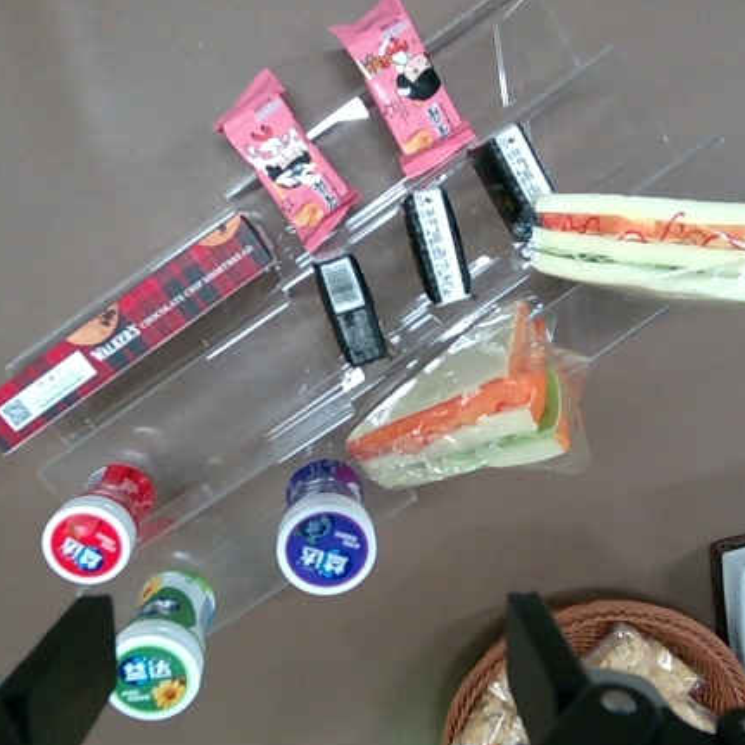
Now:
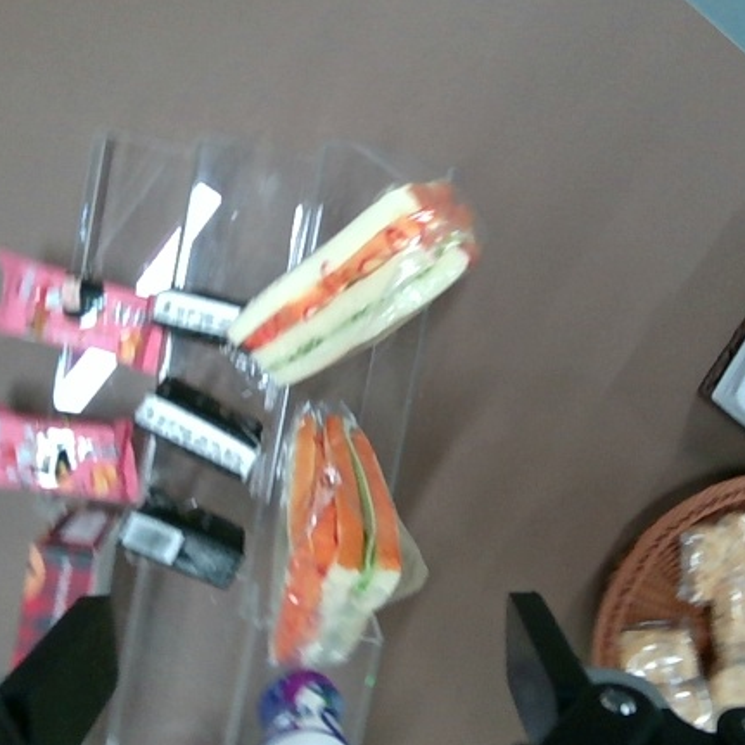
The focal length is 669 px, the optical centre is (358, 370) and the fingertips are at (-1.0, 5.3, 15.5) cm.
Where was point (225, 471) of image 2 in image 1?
[429, 287]
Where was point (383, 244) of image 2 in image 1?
out of view
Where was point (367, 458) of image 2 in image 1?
[555, 367]
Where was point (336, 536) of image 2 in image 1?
[530, 393]
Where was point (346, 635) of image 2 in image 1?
[436, 468]
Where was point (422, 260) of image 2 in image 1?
out of view
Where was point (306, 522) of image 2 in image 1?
[523, 365]
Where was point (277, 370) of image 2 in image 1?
[546, 254]
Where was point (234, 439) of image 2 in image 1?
[459, 272]
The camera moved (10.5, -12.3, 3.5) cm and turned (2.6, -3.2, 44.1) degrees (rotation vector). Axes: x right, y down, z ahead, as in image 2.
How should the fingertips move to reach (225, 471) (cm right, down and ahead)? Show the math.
In image 1: (429, 287)
Lens distortion: small
Corrected for the turn = (429, 287) rotated by (-2.6, 3.2, -44.1) degrees = (396, 275)
Parallax in y = 275 - 471 = -196 px
Pixels from centre = 275 - 370 = -95 px
Depth = (focal length * move down - pixels from centre * move ahead) / parallax = (669 * (-12.3) - (-95) * 3.5) / (-196) = (-8228.7 - (-332.5)) / (-196) = -7896.2 / (-196) = 40.3 cm
Right of the camera = (x - centre x) * depth / focal length = (225 - 358) * 40.3 / 669 = -8.0 cm
Down from the camera = (y - centre y) * depth / focal length = (471 - 370) * 40.3 / 669 = 6.1 cm
From the fingertips = (right, down, depth) - fingertips = (-8.0, 6.1, 40.3) - (-1.0, 5.3, 15.5) = (-7.0, 0.8, 24.8) cm
Between the fingers? no
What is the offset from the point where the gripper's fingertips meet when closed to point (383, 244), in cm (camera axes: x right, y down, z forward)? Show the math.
In image 1: out of view, so can't triangulate
Depth by eye ~ 29.5 cm
Right of the camera = (x - centre x) * depth / focal length = (383 - 358) * 29.5 / 669 = 1.1 cm
Down from the camera = (y - centre y) * depth / focal length = (244 - 370) * 29.5 / 669 = -5.6 cm
From the fingertips = (right, down, depth) - fingertips = (1.1, -5.6, 29.5) - (-1.0, 5.3, 15.5) = (2.1, -10.9, 14.0) cm
Between the fingers? no
